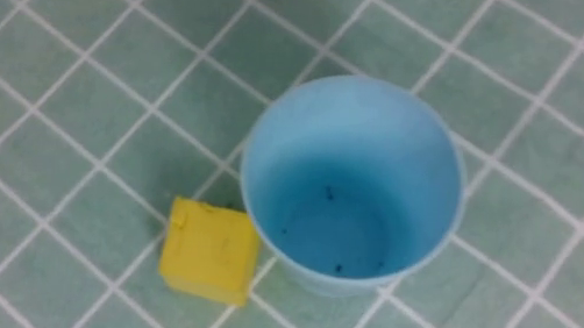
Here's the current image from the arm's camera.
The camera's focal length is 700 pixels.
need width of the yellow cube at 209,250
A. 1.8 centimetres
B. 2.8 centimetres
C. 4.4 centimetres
C
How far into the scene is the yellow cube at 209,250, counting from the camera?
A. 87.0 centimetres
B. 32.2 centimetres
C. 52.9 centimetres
B
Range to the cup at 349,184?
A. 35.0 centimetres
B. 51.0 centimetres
A
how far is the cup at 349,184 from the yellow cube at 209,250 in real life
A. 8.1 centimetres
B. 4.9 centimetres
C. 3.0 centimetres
A
